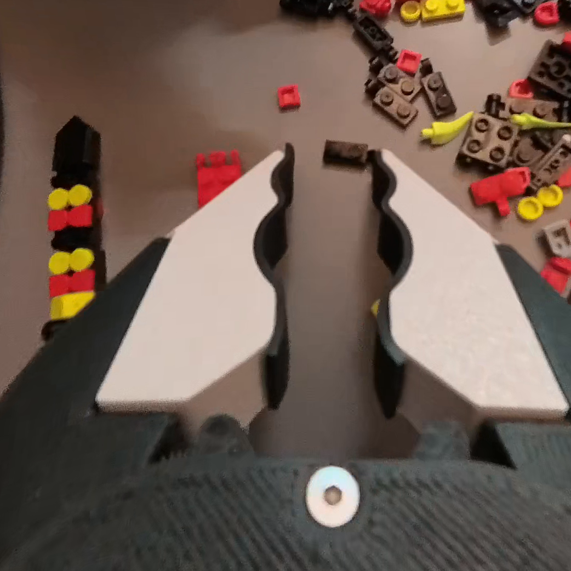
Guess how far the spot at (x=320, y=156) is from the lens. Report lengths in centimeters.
16.0 cm

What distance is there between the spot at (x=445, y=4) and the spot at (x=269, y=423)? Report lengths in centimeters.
16.5 cm

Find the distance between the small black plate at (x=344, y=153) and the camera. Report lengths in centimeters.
15.5 cm

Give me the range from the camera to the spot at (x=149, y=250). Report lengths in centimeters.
9.5 cm

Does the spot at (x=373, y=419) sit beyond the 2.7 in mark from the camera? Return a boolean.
true

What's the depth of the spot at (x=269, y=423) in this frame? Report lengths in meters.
0.165 m

